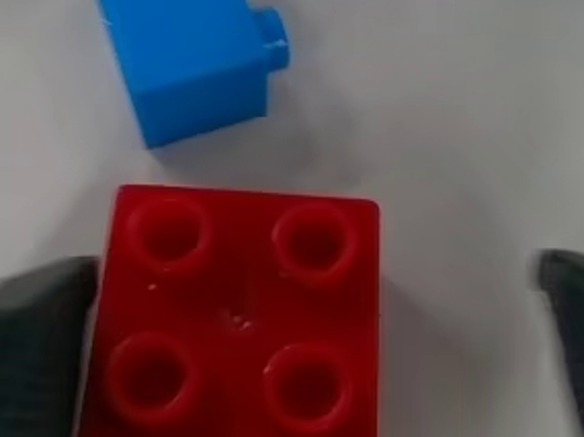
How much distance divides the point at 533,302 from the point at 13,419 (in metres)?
0.069

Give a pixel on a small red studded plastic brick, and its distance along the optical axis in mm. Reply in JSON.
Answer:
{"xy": [234, 335], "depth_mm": 91}

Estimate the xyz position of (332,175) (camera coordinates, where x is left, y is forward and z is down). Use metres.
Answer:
(-0.006, 0.119, -0.006)

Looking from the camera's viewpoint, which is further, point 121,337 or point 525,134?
point 525,134

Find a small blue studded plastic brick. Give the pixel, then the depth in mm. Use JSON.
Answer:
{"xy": [179, 17], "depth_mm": 111}

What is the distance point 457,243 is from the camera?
113mm

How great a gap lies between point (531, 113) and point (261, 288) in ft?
0.181

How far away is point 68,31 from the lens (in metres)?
0.130

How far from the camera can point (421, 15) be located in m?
0.130

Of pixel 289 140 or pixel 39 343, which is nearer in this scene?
pixel 39 343

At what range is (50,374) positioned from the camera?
83 millimetres

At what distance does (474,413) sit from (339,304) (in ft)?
0.083

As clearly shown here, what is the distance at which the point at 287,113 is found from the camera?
0.405 ft

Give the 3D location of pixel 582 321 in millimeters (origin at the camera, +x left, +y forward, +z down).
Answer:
(-32, 89, 11)

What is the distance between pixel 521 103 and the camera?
0.123m

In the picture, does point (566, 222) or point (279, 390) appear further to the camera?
point (566, 222)

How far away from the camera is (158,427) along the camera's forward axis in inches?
3.34

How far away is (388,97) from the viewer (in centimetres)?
12.4
